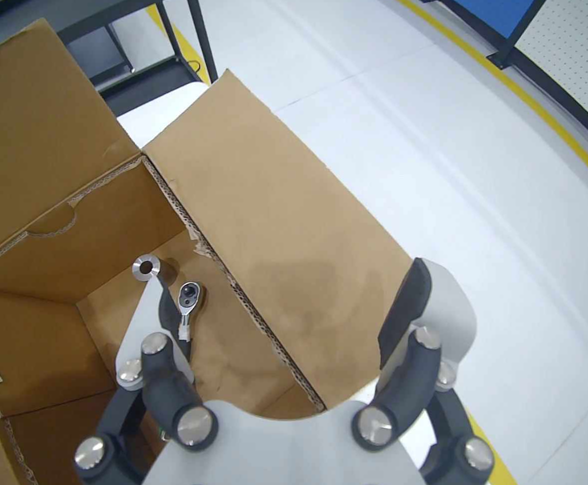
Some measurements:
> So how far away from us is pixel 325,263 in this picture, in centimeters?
18.8
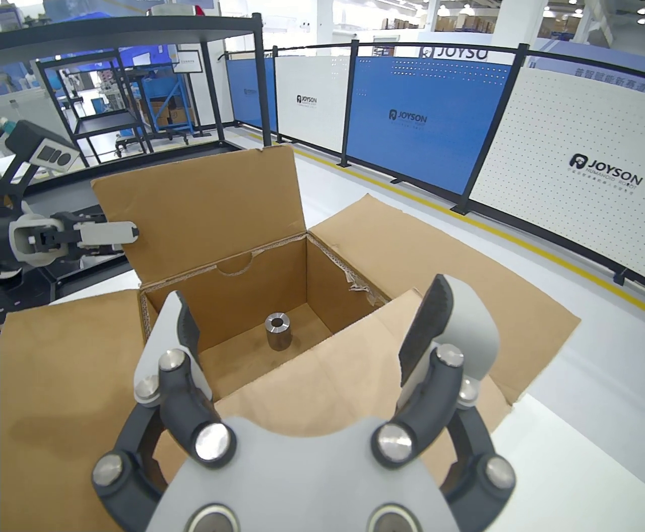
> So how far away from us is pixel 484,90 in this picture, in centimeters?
163.9
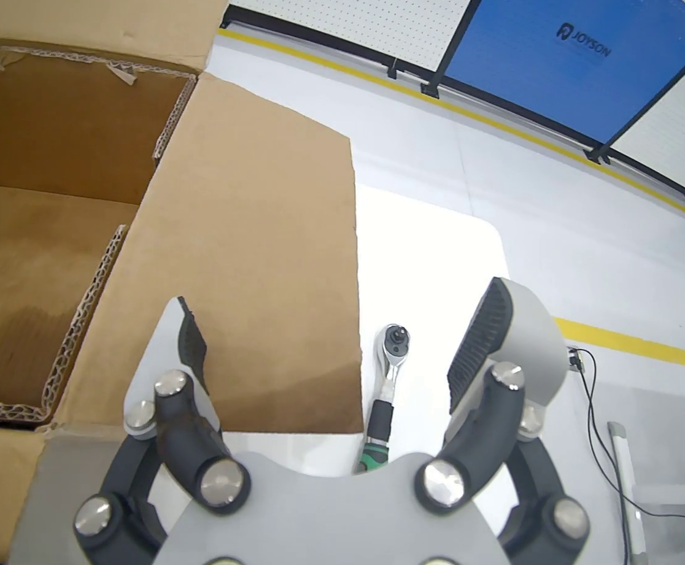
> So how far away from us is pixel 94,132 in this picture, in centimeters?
23.1
